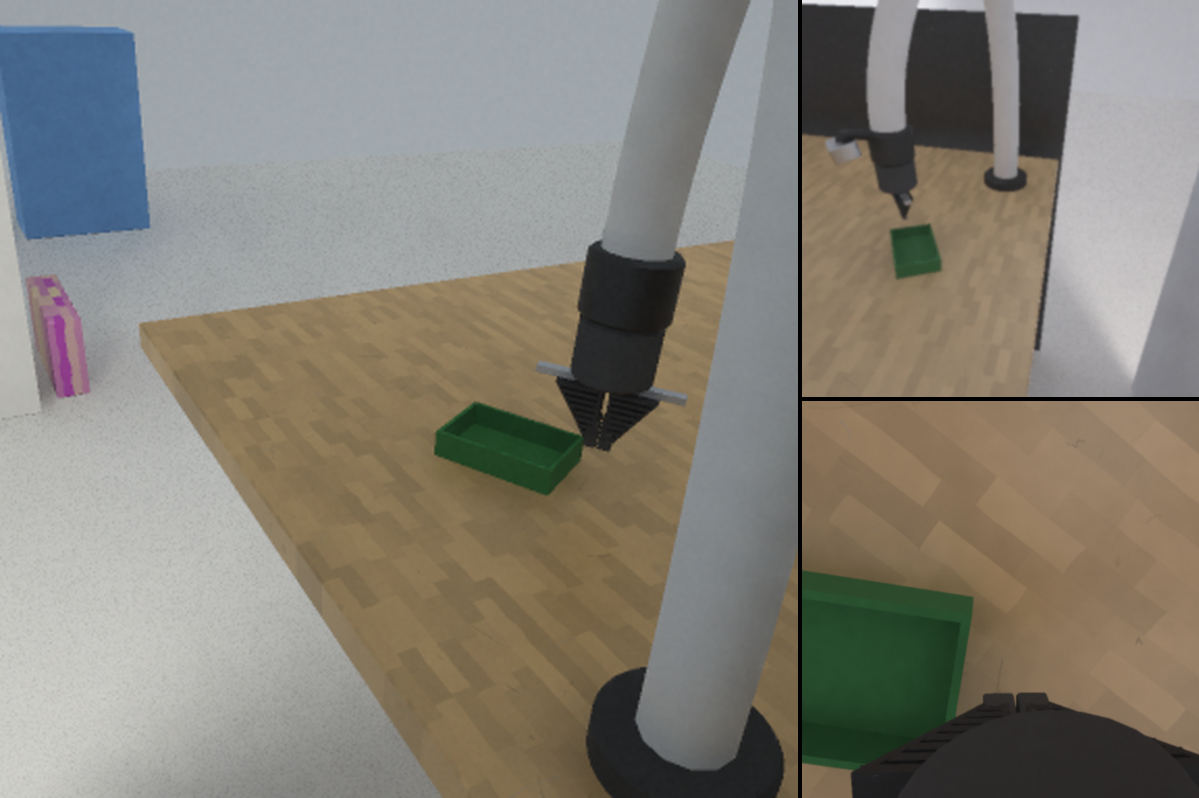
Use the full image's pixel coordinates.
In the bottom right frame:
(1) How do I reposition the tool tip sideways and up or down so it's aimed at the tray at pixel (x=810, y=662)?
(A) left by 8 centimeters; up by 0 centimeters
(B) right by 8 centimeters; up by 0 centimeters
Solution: (A)
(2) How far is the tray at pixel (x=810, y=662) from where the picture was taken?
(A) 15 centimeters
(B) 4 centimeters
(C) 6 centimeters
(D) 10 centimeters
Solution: (A)
